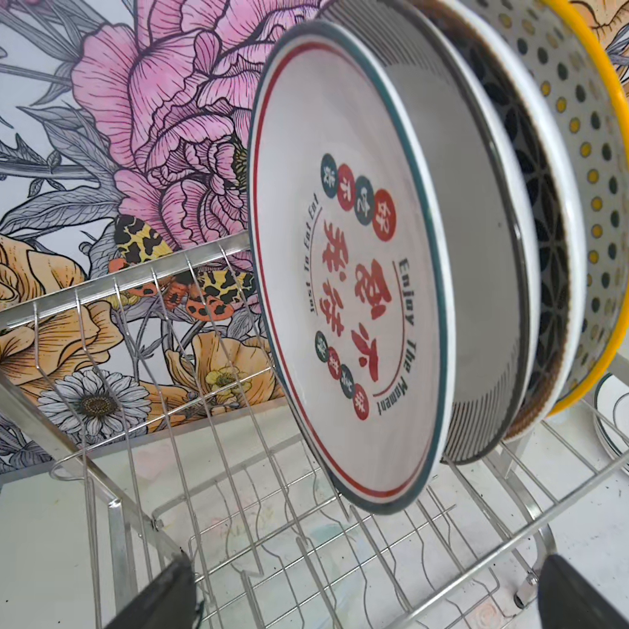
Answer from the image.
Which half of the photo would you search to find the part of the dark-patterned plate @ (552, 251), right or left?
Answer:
Right.
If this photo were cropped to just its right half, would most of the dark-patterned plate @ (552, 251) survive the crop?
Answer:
Yes.
